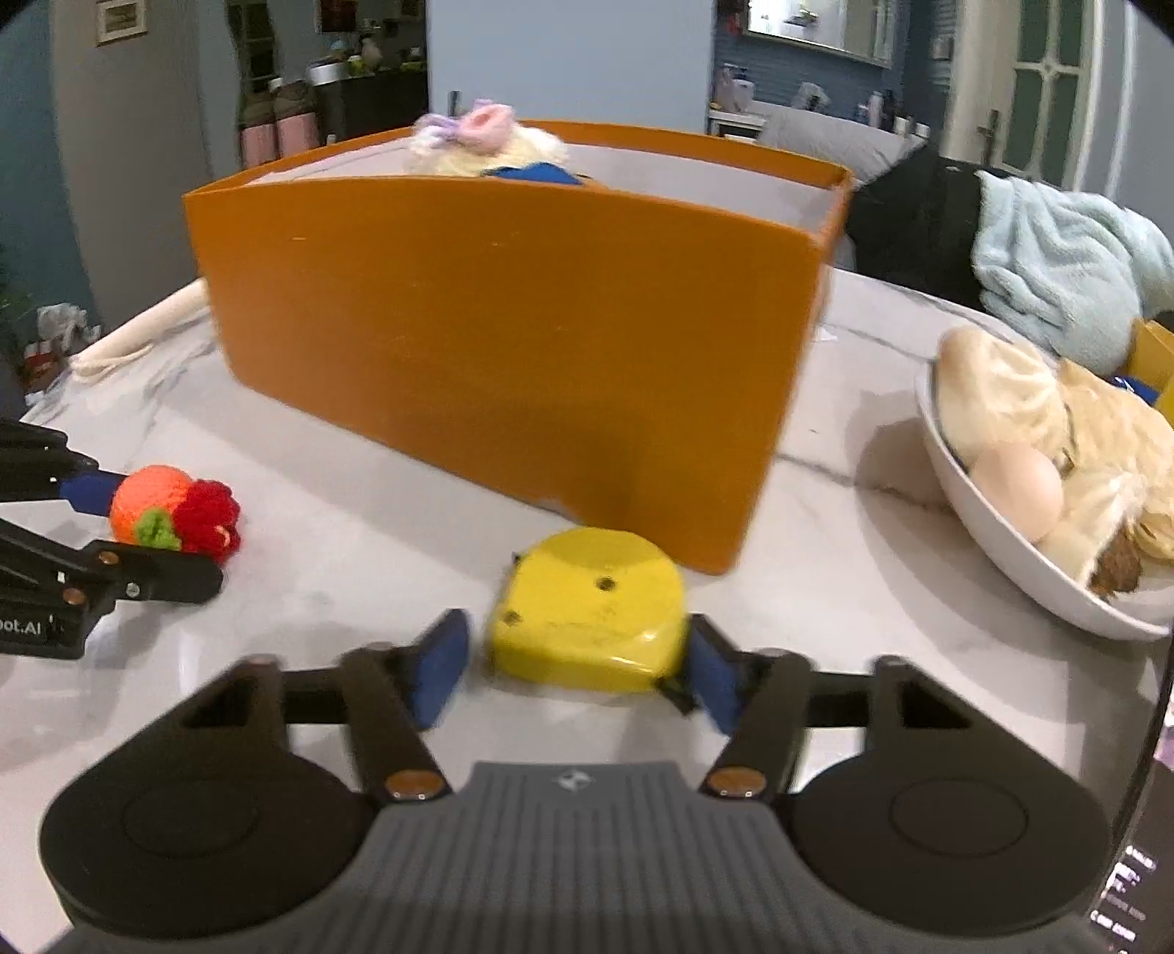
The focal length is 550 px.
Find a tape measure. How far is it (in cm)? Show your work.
Position in the image: (589, 609)
Endpoints: (497, 597), (686, 622)
Apparent size = √((686 - 497)² + (622 - 597)²) = 191 px
True size ≈ 4.7 cm
Depth = focal length · true size / apparent size = 550 · 4.7 / 191 = 13.5 cm
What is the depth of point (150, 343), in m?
0.320
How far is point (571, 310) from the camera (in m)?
0.136
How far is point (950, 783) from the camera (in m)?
0.049
